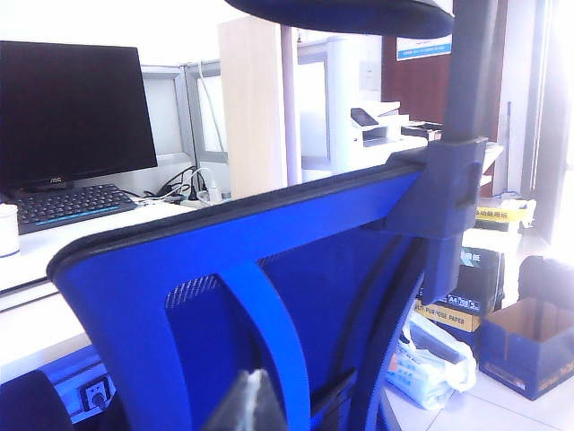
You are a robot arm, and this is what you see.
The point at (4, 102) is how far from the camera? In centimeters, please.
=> ~89.2 cm.
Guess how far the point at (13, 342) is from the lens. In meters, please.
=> ~0.570 m.
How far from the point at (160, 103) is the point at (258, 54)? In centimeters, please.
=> ~47.2 cm.
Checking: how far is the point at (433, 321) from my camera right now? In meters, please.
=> ~1.576 m.
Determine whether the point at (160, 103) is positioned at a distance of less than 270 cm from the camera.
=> Yes.
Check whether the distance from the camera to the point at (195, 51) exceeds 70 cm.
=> Yes.
